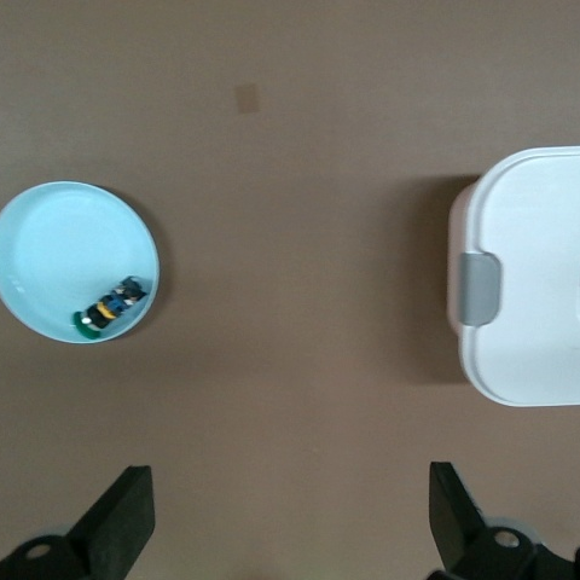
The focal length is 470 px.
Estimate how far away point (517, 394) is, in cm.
43.4
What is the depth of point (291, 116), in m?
0.516
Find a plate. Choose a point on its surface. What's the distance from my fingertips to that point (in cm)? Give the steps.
Where the fingertips would meet: at (294, 472), depth ≈ 16.4 cm
Plate: at (67, 241), depth ≈ 53.5 cm
Ahead = object depth − fingertip depth = 53.5 − 16.4 = 37.1 cm
Right of the fingertips ≈ -28.5 cm
Down from the fingertips ≈ -12.5 cm
Distance = √(ahead² + right² + down²) = √(37.1² + (-28.5)² + (-12.5)²) = 48.4 cm
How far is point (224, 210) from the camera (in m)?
0.535
